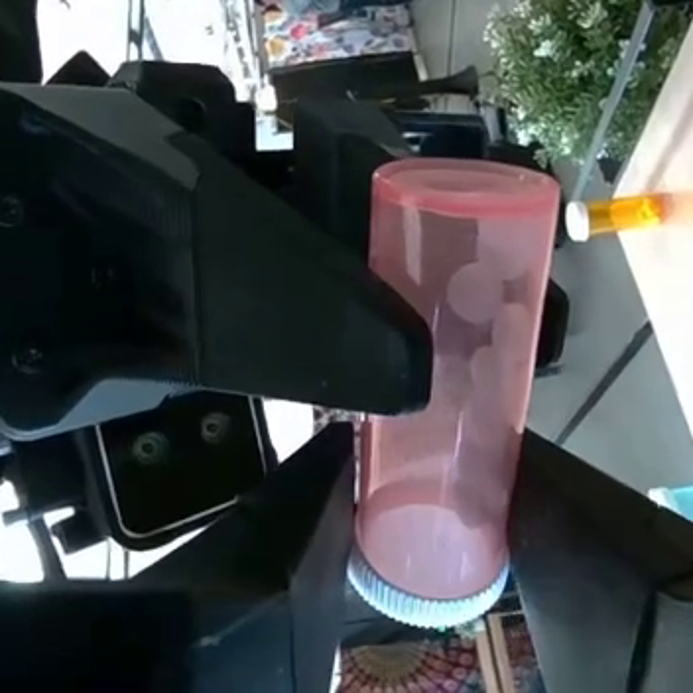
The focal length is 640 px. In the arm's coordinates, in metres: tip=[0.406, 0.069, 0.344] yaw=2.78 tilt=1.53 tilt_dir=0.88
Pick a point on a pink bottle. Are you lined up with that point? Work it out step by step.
Pink bottle: at (449, 378)
Where the gripper would land if lowered straight down: right of the picture
Offset right in the picture ≈ -0.014 m
Offset up in the picture ≈ 0.021 m
Picture right, in the arm's axes = (cos(yaw), sin(yaw)) = (cos(2.78), sin(2.78)) = (-0.935, 0.354)
Picture up, in the arm's axes = (-sin(yaw), cos(yaw)) = (-0.354, -0.935)
Move = offset right · picture right + offset up · picture up = -0.014 · (-0.935, 0.354) + 0.021 · (-0.354, -0.935) = (0.006, -0.025) m
New position = tip + move = (0.406, 0.069) + (0.006, -0.025) = (0.412, 0.044) m
Distance to move = √(0.006² + (-0.025)²) = 0.026 m
Lined up (within 0.02 m)? 0.026 ≥ 0.02, so no
